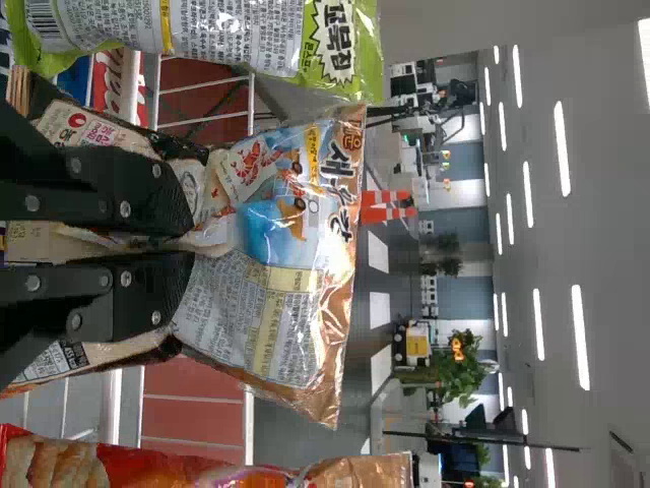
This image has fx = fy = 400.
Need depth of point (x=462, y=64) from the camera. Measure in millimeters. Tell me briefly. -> Point (x=462, y=64) lies at roughly 6504 mm from the camera.
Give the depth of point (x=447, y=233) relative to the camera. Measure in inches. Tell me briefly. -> Along the camera's viewing axis, point (x=447, y=233) is 280.8 in out.
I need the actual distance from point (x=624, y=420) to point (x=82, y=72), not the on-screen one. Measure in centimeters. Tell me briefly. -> Straight-line distance, point (x=624, y=420) to point (x=82, y=72): 449.6 cm.
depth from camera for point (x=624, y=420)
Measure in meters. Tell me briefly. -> The range from the camera to point (x=624, y=420) is 3.437 m.
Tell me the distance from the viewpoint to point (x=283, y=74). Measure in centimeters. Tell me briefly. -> From the viewpoint of this photo, point (x=283, y=74) is 24.2 cm away.
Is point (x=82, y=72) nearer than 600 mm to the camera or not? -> yes
